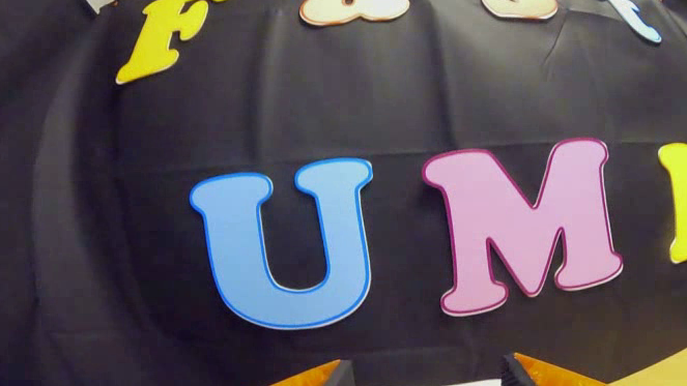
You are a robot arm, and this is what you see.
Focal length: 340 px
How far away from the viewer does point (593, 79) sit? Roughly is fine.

Depth: 49 cm.

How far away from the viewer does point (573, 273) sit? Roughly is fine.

Depth: 46 cm.

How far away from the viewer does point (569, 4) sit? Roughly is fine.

Depth: 53 cm.

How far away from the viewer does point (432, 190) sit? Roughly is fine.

Depth: 52 cm.

